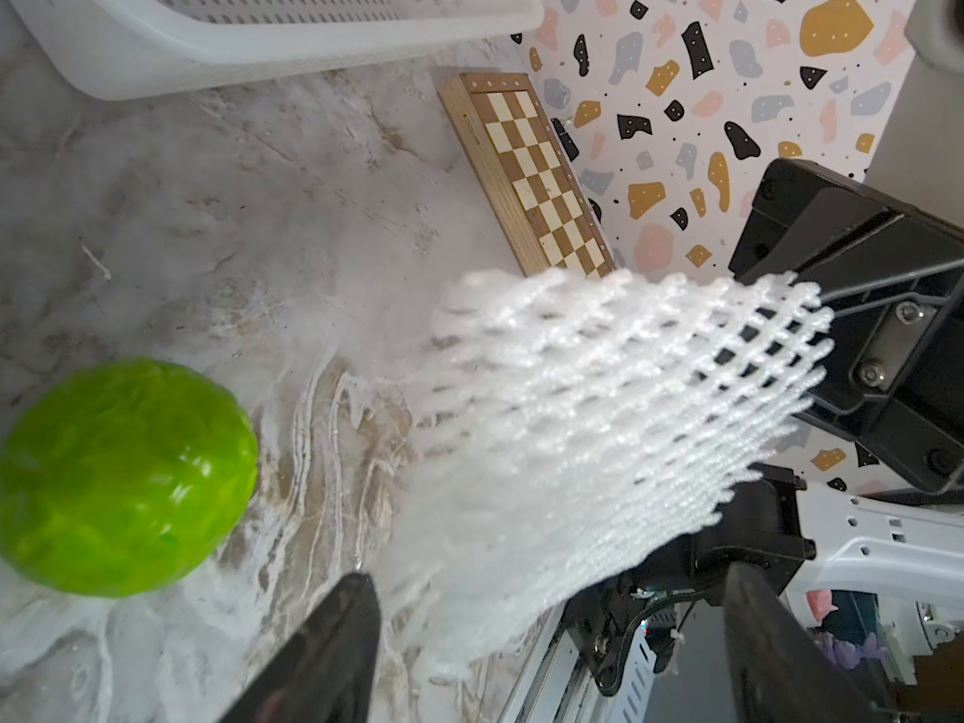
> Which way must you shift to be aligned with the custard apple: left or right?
left
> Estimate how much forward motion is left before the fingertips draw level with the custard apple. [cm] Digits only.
5.8
